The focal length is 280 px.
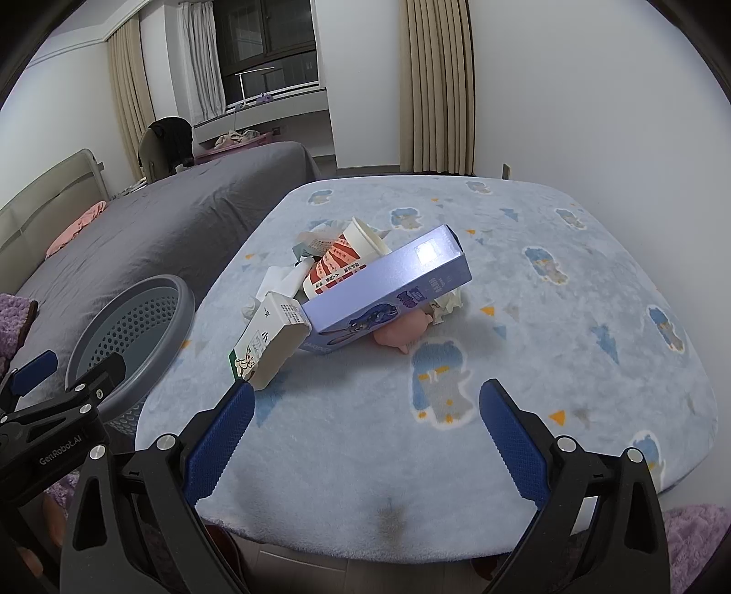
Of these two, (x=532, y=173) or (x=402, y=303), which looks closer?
(x=402, y=303)

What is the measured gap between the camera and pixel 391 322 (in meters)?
0.235

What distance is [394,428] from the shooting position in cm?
19.9

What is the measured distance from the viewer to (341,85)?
1548 millimetres

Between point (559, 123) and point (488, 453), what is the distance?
1.018 m

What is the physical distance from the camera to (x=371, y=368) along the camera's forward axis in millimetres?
241

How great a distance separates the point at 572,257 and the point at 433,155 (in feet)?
5.764

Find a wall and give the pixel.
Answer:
[617, 114]

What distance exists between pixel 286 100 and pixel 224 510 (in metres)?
2.583

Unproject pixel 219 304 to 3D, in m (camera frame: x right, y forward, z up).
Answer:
(-0.188, 0.323, 0.010)

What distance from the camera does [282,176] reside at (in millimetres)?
1008

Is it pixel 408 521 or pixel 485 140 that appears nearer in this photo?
pixel 408 521

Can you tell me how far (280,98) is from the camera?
70.68 inches

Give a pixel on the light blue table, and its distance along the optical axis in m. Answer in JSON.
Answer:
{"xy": [548, 357], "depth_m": 0.225}

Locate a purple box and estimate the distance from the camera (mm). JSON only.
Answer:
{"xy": [389, 293], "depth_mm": 197}

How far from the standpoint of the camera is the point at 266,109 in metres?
1.852

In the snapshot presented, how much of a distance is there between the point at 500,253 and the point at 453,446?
274mm

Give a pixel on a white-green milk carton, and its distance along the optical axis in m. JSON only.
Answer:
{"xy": [267, 343], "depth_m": 0.199}

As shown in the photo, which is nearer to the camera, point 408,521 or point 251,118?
point 408,521

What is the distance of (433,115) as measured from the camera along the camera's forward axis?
5.046ft

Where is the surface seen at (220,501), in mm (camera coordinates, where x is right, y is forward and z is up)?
(-111, 156, -143)

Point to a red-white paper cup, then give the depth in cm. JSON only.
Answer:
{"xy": [343, 258], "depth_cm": 24.0}
